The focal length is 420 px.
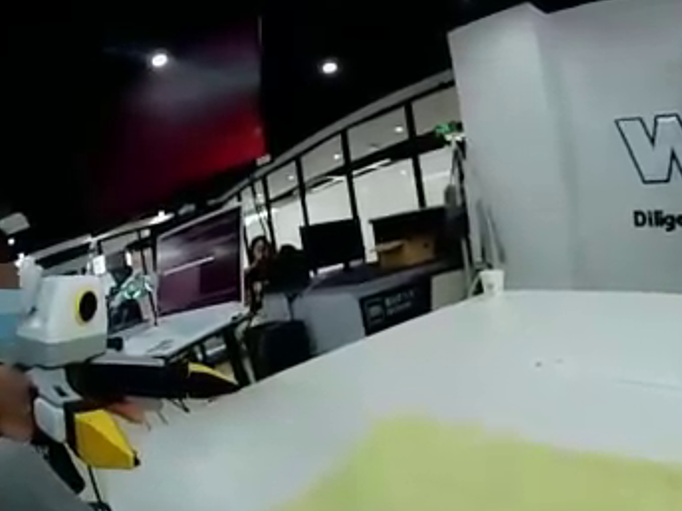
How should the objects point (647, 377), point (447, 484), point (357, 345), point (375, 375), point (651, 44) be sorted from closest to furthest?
point (447, 484) → point (647, 377) → point (375, 375) → point (357, 345) → point (651, 44)

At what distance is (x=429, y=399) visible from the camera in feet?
1.733

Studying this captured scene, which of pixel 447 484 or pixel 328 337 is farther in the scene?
pixel 328 337

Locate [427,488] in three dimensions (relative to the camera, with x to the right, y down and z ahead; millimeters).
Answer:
(69, 201, 316)

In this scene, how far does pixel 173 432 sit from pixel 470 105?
279.8 centimetres

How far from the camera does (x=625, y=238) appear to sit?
86.28 inches

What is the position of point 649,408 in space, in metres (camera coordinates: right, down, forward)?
(0.335, 0.156, 0.344)

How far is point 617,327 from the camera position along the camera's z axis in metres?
0.667

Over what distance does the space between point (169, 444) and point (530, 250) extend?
2.530m

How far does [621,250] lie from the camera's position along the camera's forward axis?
2.210 meters

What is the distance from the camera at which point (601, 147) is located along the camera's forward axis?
2246 millimetres

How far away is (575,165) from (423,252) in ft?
4.037

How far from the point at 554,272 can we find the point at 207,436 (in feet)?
8.141

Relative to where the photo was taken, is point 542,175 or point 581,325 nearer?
point 581,325

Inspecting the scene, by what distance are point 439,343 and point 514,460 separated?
0.482 meters

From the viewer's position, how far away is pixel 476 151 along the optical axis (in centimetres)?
275.8

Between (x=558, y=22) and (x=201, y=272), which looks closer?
(x=201, y=272)

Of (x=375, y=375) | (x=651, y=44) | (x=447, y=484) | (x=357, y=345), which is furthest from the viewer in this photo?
(x=651, y=44)

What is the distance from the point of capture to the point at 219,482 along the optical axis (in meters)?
0.413

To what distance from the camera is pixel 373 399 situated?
0.575m

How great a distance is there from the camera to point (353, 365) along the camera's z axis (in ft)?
2.550

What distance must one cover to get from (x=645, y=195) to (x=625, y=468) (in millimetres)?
2491

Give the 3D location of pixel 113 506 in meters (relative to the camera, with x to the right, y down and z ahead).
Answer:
(-0.302, 0.272, 0.394)
